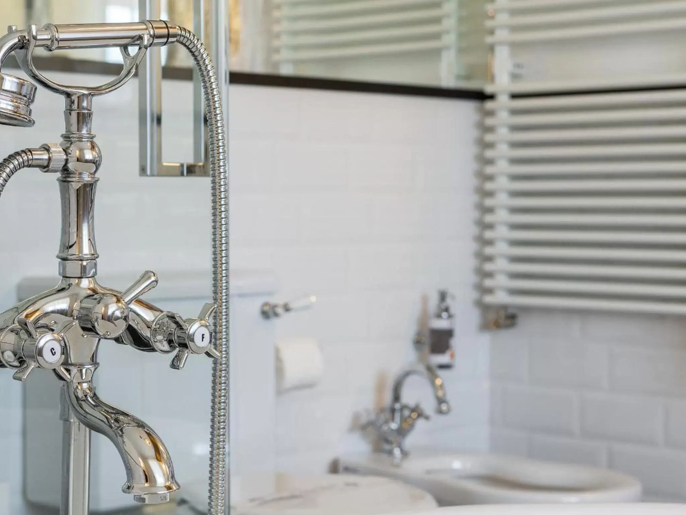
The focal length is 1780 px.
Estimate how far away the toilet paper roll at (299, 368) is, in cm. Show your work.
Opposite edges: (299, 337), (299, 389)
Physical size ≈ 7.8 cm
Size in the image = 389 - 337 = 52 px
Depth = focal length · physical size / size in the image = 1780 · 7.8 / 52 = 267.0 cm
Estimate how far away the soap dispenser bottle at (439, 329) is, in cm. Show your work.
Opposite edges: (440, 289), (441, 369)
Physical size ≈ 13.5 cm
Size in the image = √((441 - 440)² + (369 - 289)²) = 80 px
Depth = focal length · physical size / size in the image = 1780 · 13.5 / 80 = 300.4 cm
